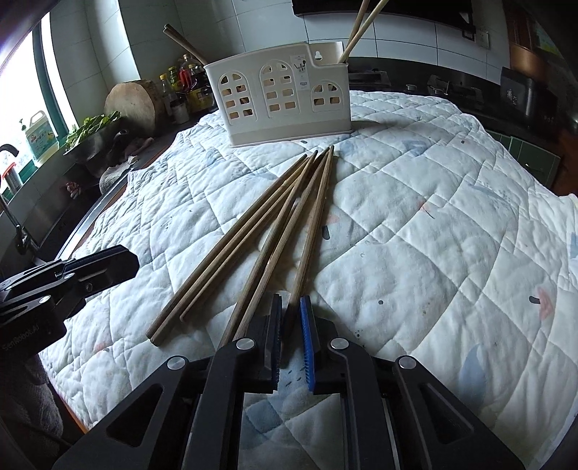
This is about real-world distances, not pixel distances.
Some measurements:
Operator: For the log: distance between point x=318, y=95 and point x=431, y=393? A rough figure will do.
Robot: 318 mm.
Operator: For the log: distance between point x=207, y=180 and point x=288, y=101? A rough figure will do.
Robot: 152 mm.
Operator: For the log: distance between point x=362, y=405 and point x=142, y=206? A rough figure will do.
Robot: 330 mm.
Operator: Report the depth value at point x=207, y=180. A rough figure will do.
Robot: 259 mm.
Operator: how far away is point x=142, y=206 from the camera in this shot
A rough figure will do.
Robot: 265 mm.
